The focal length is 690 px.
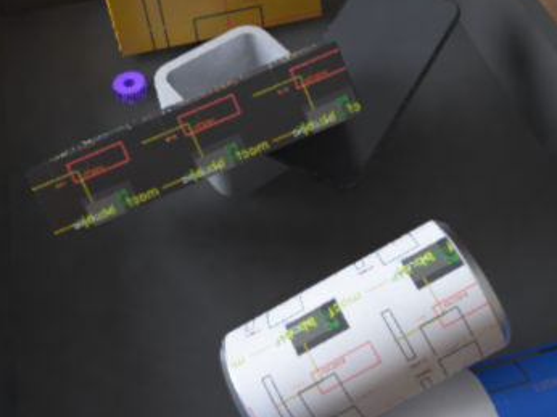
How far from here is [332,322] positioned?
305 millimetres

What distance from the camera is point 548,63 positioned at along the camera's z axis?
45.9cm

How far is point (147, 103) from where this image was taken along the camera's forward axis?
53.3cm

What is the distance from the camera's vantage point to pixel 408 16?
0.452 metres

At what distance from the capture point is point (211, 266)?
44.8 cm

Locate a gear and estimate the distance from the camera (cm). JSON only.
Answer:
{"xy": [129, 87], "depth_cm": 53.0}

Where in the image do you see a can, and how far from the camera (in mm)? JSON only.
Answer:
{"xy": [364, 340], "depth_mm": 299}

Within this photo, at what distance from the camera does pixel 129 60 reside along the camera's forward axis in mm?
562

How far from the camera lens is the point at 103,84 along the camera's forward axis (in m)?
0.547

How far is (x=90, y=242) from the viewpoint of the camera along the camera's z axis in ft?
1.517
